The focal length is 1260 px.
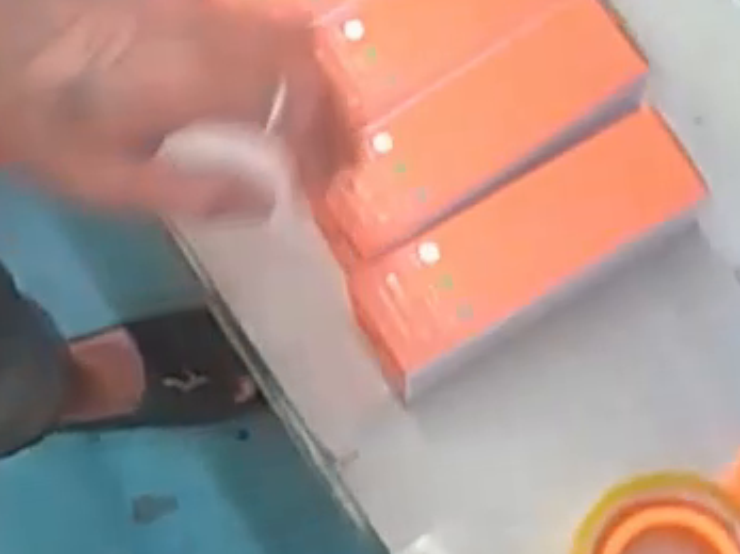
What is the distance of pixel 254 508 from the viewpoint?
1383 mm

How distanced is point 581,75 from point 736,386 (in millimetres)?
179

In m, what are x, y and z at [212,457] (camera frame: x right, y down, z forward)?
(-0.174, 0.199, 1.399)

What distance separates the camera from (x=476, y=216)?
610mm

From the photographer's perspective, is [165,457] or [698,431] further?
[165,457]

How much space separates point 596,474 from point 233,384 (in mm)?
794

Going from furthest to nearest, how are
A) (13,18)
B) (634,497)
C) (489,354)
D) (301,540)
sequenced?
(301,540) → (489,354) → (634,497) → (13,18)

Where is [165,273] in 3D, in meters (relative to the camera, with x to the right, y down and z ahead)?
(-0.223, -0.003, 1.399)

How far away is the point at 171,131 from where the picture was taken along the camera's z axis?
47.7 cm

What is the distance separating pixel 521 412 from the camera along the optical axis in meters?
0.648

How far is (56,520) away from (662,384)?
0.922 meters

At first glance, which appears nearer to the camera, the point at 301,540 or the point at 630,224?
the point at 630,224

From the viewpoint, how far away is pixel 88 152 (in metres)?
0.464

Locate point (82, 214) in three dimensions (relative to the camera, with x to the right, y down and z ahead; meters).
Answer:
(-0.313, -0.068, 1.401)

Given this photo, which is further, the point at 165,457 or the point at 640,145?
the point at 165,457

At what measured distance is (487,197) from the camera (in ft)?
2.008

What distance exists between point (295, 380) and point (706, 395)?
0.213 metres

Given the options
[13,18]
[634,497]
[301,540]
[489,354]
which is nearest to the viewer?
[13,18]

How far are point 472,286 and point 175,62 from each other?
0.204 metres

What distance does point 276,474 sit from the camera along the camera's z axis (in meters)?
1.387

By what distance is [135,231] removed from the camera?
54.93 inches

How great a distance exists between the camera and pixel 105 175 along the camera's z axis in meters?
0.471

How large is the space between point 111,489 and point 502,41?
90.7 cm
